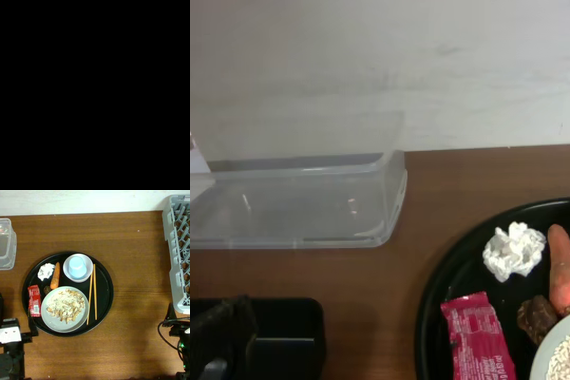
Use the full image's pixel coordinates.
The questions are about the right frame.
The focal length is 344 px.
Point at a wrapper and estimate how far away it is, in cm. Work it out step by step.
Pixel: (478, 338)
Edges: (451, 343), (503, 334)
Span in pixels = √((503 - 451)² + (343 - 334)²) = 53 px
Physical span ≈ 4.1 cm
Depth = focal length · physical span / span in pixels = 344 · 4.1 / 53 = 26.6 cm
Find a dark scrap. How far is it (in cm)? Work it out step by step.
Pixel: (540, 316)
Edges: (524, 329), (550, 304)
Span in pixels = √((550 - 524)² + (329 - 304)²) = 36 px
Physical span ≈ 3.0 cm
Depth = focal length · physical span / span in pixels = 344 · 3.0 / 36 = 28.7 cm
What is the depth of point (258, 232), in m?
0.424
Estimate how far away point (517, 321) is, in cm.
28.5
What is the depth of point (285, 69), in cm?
58.4
